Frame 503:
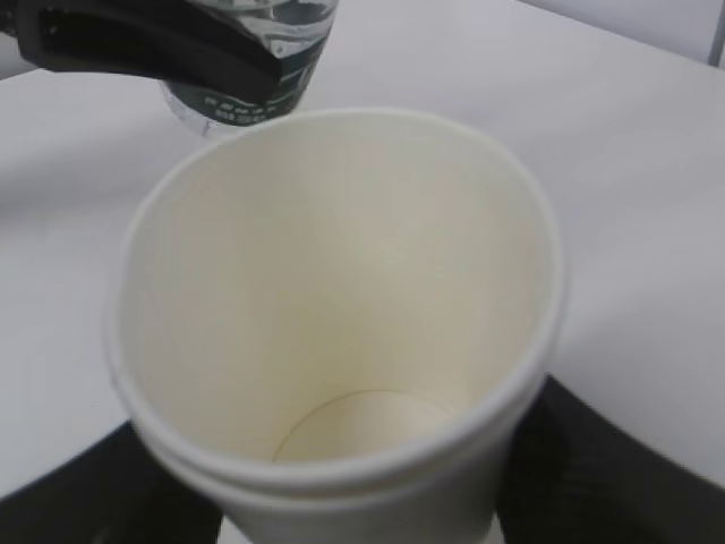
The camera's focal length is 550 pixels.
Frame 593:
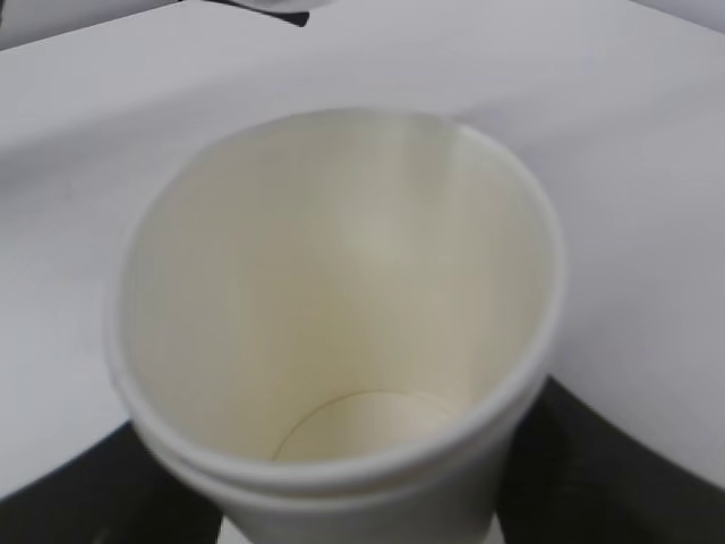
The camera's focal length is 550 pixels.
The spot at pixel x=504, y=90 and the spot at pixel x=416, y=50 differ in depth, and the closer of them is the spot at pixel x=504, y=90.
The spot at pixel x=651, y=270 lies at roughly 233 millimetres from the camera.
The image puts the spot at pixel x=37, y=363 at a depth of 241 millimetres.
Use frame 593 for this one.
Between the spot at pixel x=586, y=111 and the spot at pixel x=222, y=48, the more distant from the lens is the spot at pixel x=222, y=48.
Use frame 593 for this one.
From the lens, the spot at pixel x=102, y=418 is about 214 millimetres away.
